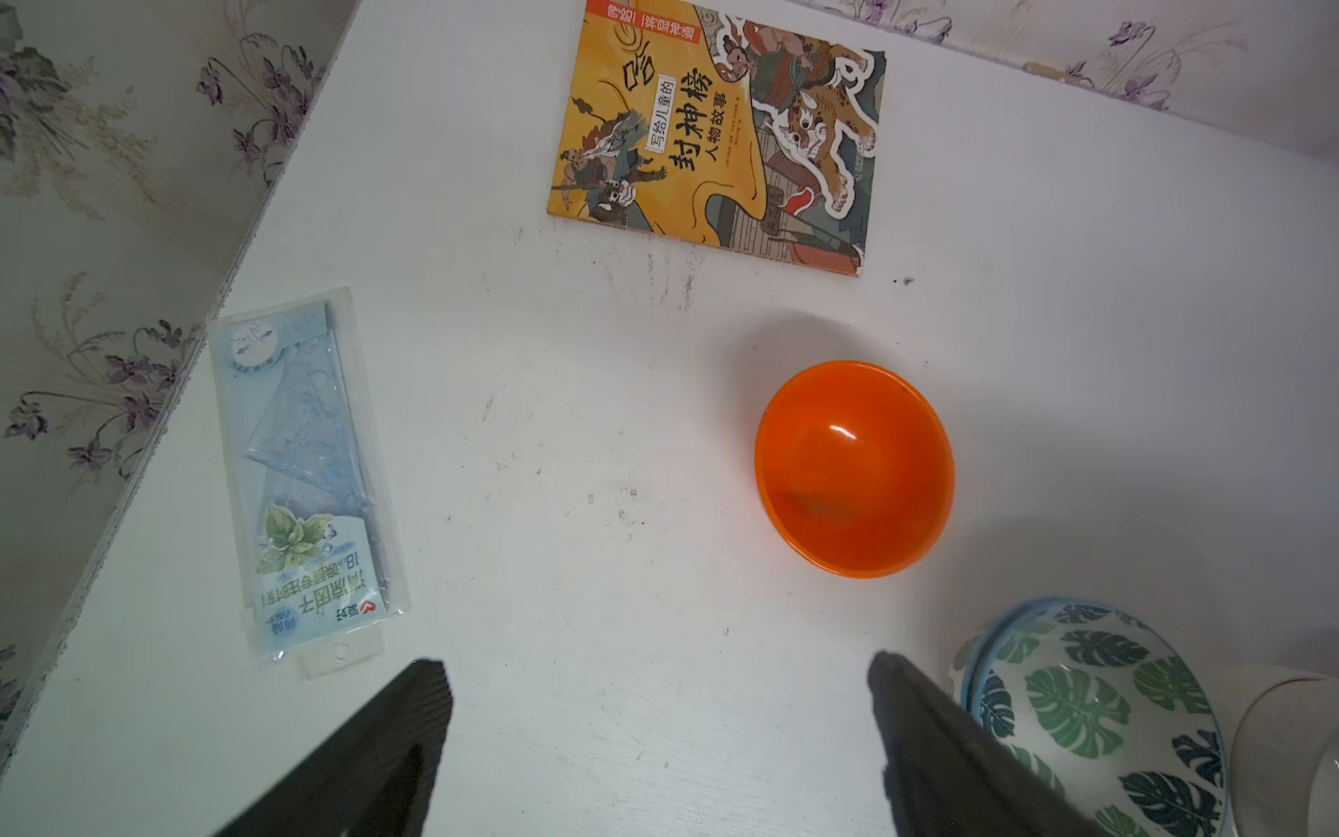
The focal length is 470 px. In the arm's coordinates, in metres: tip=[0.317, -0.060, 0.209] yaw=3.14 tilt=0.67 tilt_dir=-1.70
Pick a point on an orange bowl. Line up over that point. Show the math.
Orange bowl: pixel (853, 455)
Going straight down, the gripper lands at: (629, 567)
Gap right in the picture ≈ 0.142 m
Gap up in the picture ≈ 0.064 m
Picture right, in the arm's axes = (cos(yaw), sin(yaw)) = (cos(3.14), sin(3.14)) = (-1.000, 0.002)
Picture up, in the arm's axes = (-sin(yaw), cos(yaw)) = (-0.002, -1.000)
Move = gap right · picture right + gap up · picture up = 0.142 · (-1.000, 0.002) + 0.064 · (-0.002, -1.000) = (-0.142, -0.064) m
Goal = tip + move = (0.317, -0.060) + (-0.142, -0.064) = (0.175, -0.124) m
Distance to move = √((-0.142)² + (-0.064)²) = 0.156 m
Lined up before the move (within 0.02 m)? 0.156 ≥ 0.02, so no
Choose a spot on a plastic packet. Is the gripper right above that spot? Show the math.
Plastic packet: pixel (318, 553)
Going straight down, the gripper lands at: (629, 567)
Gap right in the picture ≈ -0.185 m
Gap up in the picture ≈ 0.010 m
Picture right, in the arm's axes = (cos(yaw), sin(yaw)) = (cos(3.14), sin(3.14)) = (-1.000, 0.002)
Picture up, in the arm's axes = (-sin(yaw), cos(yaw)) = (-0.002, -1.000)
Move = gap right · picture right + gap up · picture up = -0.185 · (-1.000, 0.002) + 0.010 · (-0.002, -1.000) = (0.185, -0.010) m
Goal = tip + move = (0.317, -0.060) + (0.185, -0.010) = (0.502, -0.070) m
Distance to move = √(0.185² + (-0.010)²) = 0.185 m
Lined up (within 0.02 m)? 0.185 ≥ 0.02, so no
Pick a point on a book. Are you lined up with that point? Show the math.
Book: pixel (722, 114)
Going straight down, the gripper lands at: (629, 567)
Gap right in the picture ≈ 0.066 m
Gap up in the picture ≈ 0.301 m
Picture right, in the arm's axes = (cos(yaw), sin(yaw)) = (cos(3.14), sin(3.14)) = (-1.000, 0.002)
Picture up, in the arm's axes = (-sin(yaw), cos(yaw)) = (-0.002, -1.000)
Move = gap right · picture right + gap up · picture up = 0.066 · (-1.000, 0.002) + 0.301 · (-0.002, -1.000) = (-0.067, -0.301) m
Goal = tip + move = (0.317, -0.060) + (-0.067, -0.301) = (0.250, -0.361) m
Distance to move = √((-0.067)² + (-0.301)²) = 0.308 m
Lined up (within 0.02 m)? 0.308 ≥ 0.02, so no
